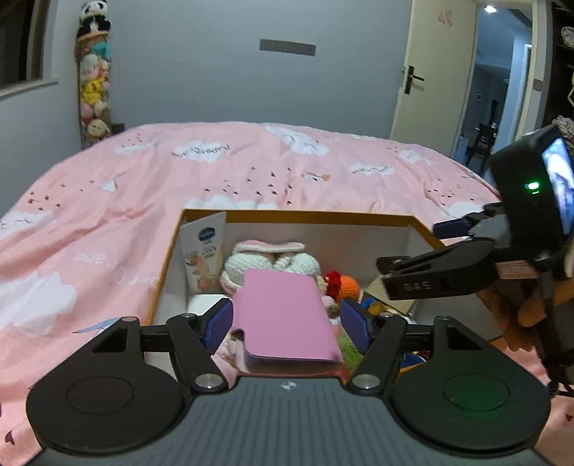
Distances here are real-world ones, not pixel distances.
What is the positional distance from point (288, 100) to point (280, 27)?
0.62 meters

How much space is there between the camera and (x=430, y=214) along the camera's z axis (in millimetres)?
508

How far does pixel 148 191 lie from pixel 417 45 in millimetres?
2298

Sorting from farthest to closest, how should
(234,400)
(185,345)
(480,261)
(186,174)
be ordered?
(186,174)
(480,261)
(185,345)
(234,400)

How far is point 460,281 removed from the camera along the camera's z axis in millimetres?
134

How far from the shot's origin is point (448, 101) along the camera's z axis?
1908mm

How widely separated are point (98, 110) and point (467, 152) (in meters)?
5.31

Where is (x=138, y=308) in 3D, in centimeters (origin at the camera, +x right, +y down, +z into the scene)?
(-16.6, 7.6, 25.6)

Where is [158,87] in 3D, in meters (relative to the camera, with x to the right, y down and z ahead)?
(-1.010, -1.183, 1.652)

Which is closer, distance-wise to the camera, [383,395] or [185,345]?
[383,395]

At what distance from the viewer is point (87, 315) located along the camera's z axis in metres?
0.21

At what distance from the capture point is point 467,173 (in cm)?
93.2

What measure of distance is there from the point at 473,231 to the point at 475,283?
0.192 ft

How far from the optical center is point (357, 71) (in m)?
1.79

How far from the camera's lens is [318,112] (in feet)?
6.45

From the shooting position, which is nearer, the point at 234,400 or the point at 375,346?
the point at 234,400

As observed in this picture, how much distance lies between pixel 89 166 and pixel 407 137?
230.1 cm

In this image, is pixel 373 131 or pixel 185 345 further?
pixel 373 131

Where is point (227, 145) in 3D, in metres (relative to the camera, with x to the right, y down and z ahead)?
(-0.178, -0.275, 0.734)

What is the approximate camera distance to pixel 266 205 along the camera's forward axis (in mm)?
507

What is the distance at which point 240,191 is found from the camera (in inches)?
21.40

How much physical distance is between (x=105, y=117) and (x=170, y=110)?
551 mm

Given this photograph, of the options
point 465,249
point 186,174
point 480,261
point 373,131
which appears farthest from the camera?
point 373,131
